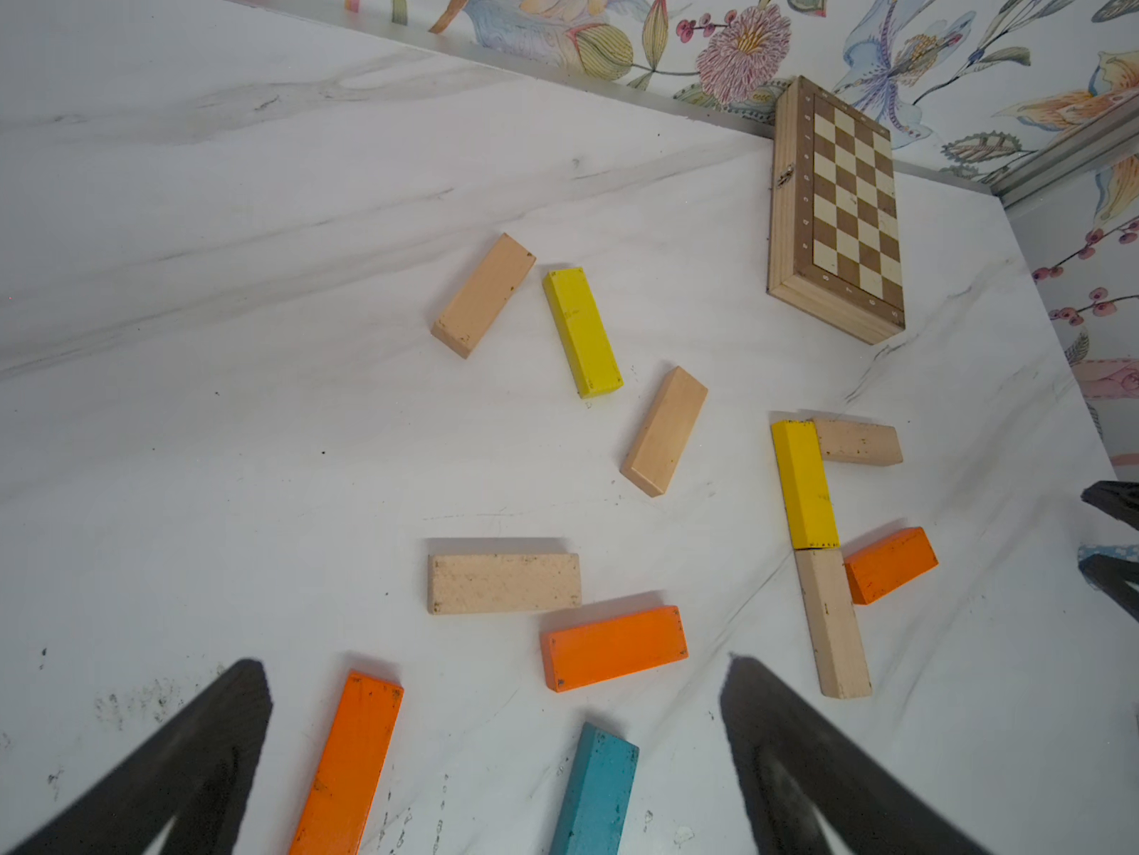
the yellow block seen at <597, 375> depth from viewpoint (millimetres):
327
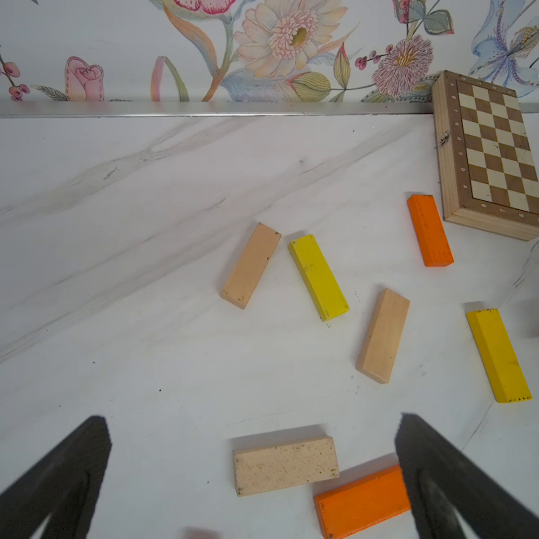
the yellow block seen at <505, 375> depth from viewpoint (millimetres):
309
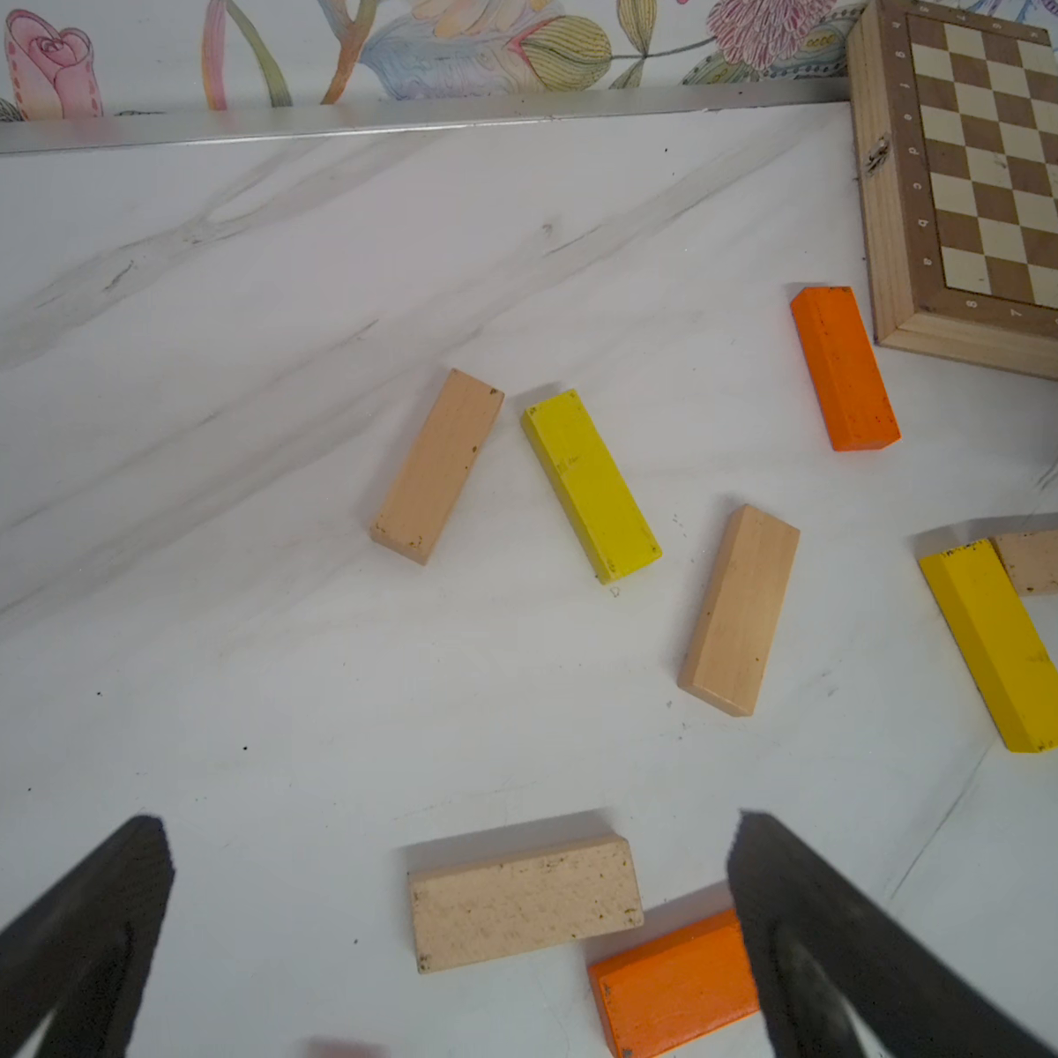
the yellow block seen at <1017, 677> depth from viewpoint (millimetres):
271
